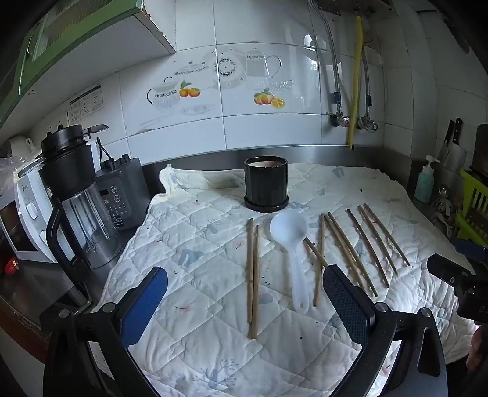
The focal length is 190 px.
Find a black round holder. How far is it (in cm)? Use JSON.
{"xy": [265, 173], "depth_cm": 40.1}
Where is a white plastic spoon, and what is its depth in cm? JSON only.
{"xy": [288, 228], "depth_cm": 36.7}
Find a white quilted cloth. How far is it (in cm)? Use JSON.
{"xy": [195, 347], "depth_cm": 18.1}
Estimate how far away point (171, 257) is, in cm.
32.6
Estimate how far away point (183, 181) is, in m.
0.570
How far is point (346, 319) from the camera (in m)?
0.072
